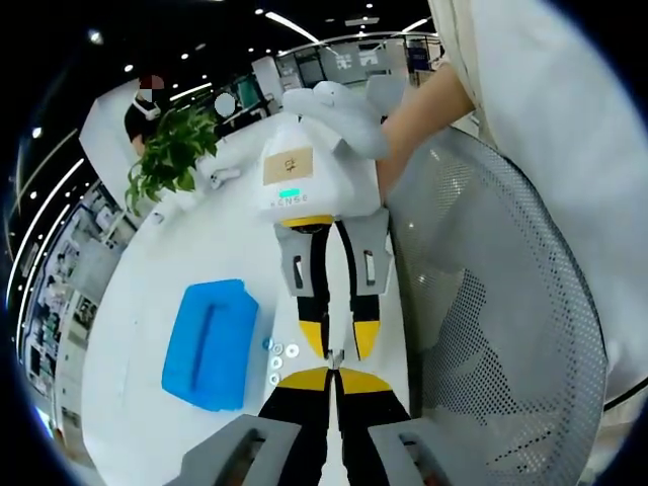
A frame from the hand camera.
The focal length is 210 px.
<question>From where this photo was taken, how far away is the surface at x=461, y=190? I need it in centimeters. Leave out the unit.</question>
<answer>20.6</answer>
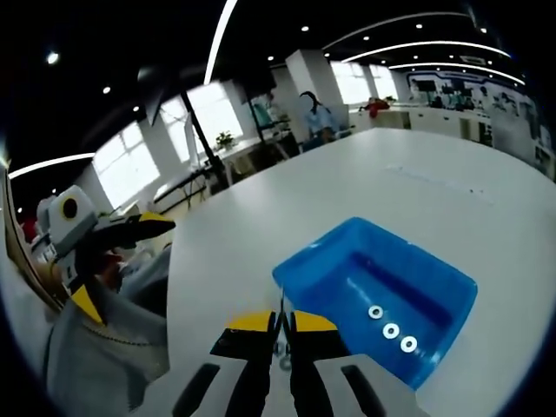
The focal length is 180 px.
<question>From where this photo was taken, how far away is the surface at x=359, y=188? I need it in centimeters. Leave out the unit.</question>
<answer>37.5</answer>
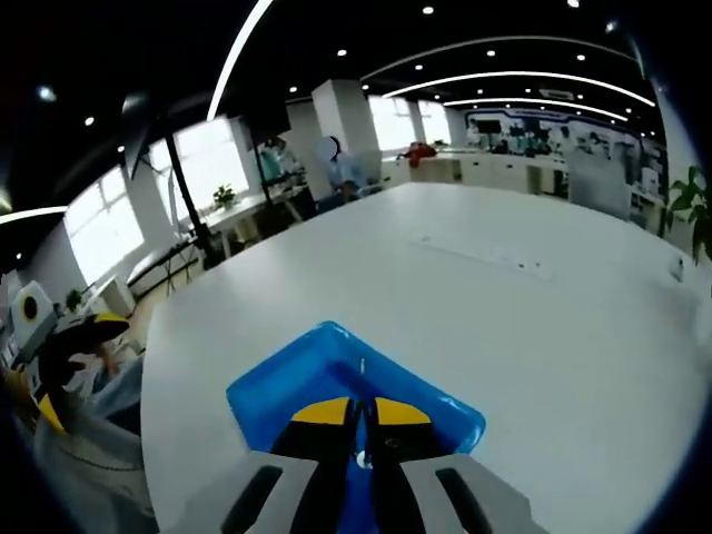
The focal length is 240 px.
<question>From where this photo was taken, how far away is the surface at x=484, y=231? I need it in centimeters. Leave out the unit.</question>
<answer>44.5</answer>
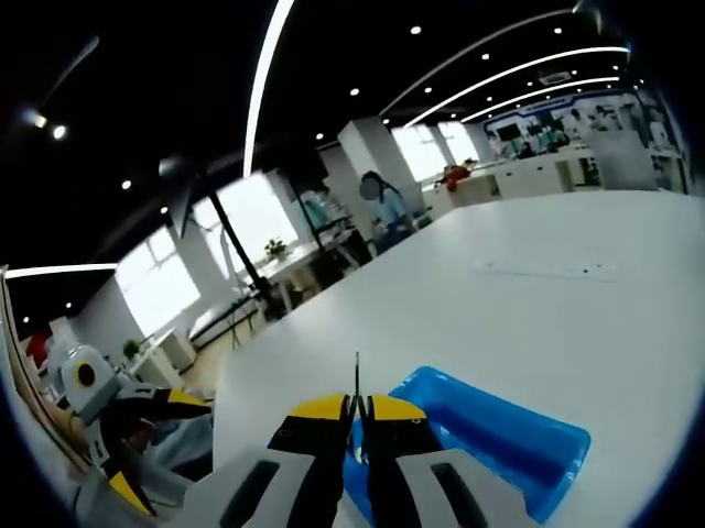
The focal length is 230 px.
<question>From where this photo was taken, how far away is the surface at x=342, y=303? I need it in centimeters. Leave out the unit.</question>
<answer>59.6</answer>
